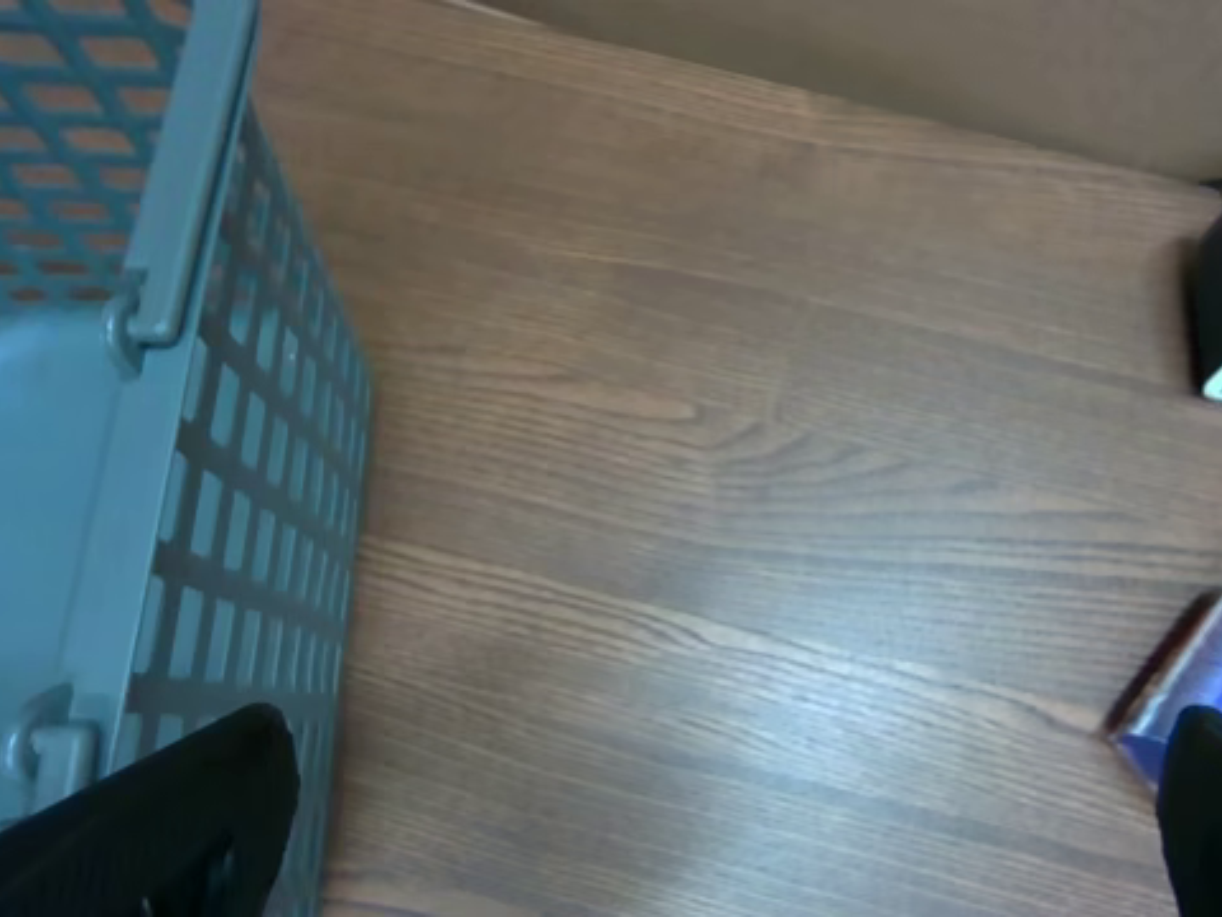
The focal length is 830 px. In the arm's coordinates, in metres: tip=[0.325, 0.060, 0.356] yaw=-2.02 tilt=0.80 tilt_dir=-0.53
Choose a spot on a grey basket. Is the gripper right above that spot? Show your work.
Grey basket: pixel (136, 383)
Going straight down, the gripper lands at: (651, 750)
Error right in the picture ≈ -0.138 m
Error up in the picture ≈ 0.087 m
Picture right, in the arm's axes = (cos(yaw), sin(yaw)) = (cos(-2.02), sin(-2.02)) = (-0.434, -0.901)
Picture up, in the arm's axes = (-sin(yaw), cos(yaw)) = (0.901, -0.434)
Move = error right · picture right + error up · picture up = -0.138 · (-0.434, -0.901) + 0.087 · (0.901, -0.434) = (0.138, 0.087) m
Goal = tip + move = (0.325, 0.060) + (0.138, 0.087) = (0.463, 0.147) m
Distance to move = √(0.138² + 0.087²) = 0.163 m
Lined up (within 0.02 m)? 0.163 ≥ 0.02, so no
